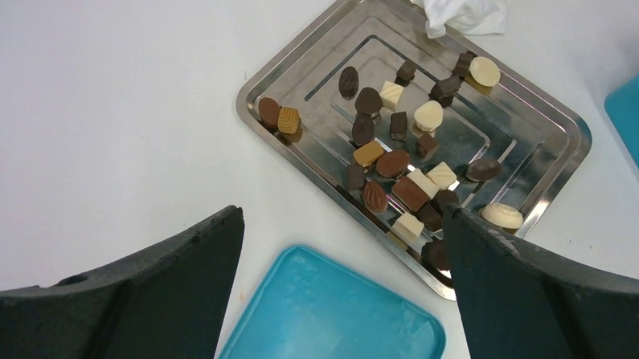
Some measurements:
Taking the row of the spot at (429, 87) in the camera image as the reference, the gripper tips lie below it.
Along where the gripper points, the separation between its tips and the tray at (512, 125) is 8.2 in.
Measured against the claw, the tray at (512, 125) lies right.
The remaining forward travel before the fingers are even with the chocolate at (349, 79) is 10.2 in.
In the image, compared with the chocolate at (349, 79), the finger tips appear lower.
